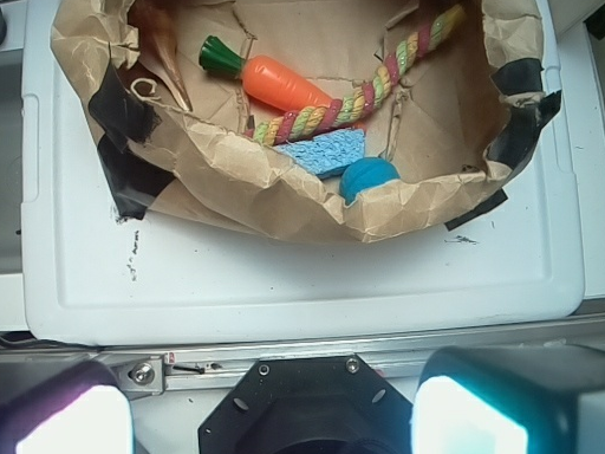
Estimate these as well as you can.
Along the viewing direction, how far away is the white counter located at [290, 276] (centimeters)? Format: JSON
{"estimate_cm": 28.0}

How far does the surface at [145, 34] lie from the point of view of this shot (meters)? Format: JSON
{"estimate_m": 0.270}

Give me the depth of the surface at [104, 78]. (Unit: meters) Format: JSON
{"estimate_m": 0.176}

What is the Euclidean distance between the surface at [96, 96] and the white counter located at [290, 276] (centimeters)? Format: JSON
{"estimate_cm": 16.8}

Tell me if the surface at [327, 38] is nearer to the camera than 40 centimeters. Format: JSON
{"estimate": true}

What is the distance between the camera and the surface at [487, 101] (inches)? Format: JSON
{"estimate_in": 11.6}

